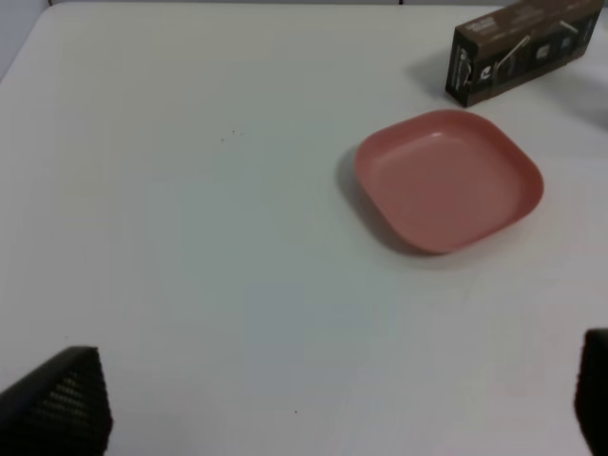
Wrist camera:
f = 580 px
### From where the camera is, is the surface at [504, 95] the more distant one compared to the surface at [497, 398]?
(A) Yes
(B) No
A

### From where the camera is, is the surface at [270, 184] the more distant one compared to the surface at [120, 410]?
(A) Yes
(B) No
A

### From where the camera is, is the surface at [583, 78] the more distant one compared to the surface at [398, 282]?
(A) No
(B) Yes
B

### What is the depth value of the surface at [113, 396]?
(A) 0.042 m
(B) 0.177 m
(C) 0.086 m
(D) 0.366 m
D

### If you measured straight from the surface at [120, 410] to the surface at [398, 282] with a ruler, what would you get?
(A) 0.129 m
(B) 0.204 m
B

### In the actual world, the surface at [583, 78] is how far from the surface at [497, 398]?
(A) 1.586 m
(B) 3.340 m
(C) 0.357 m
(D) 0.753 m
C

